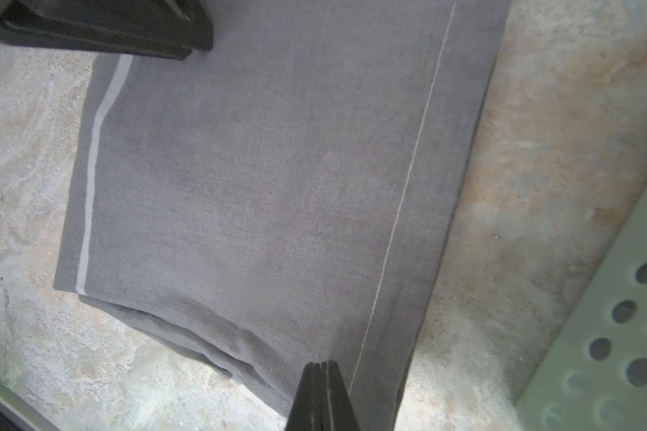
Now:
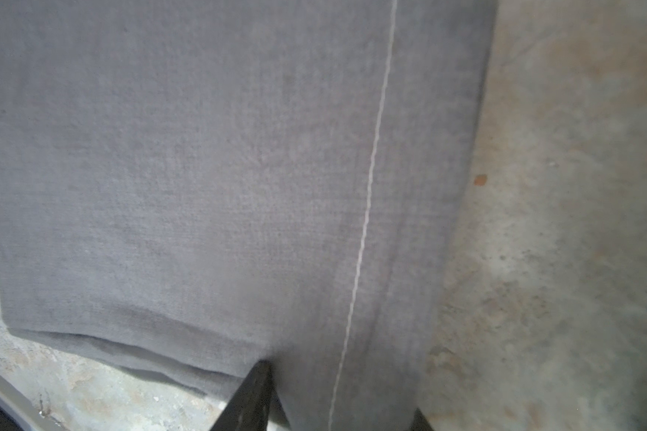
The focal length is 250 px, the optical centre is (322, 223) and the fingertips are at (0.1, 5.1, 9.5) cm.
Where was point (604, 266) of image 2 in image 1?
[470, 297]
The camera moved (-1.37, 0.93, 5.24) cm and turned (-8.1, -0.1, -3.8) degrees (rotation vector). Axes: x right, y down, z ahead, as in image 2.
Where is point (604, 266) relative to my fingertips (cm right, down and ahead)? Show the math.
Same point in image 1: (470, 297)
Lens distortion: small
With the camera's turn undone = (470, 297) rotated by (8.1, 0.1, 3.8) degrees = (462, 269)
Disparity in x = 462 - 604 = -142 px
Pixels from centre = 462 - 322 = 140 px
Depth = (focal length · move right - pixels from centre · move ahead) / disparity = (250 · (-1.37) - 140 · 5.24) / (-142) = (-342.5 - 733.6) / (-142) = -1076.1 / (-142) = 7.6 cm
Right of the camera = (x - centre x) · depth / focal length = (604 - 322) · 7.6 / 250 = 8.6 cm
Down from the camera = (y - centre y) · depth / focal length = (266 - 223) · 7.6 / 250 = 1.3 cm
Offset = (right, down, depth) - fingertips = (8.6, 1.3, 7.6) - (0.1, 5.1, 9.5) = (8.5, -3.8, -1.9) cm
Would the fingertips close on that exact spot? no
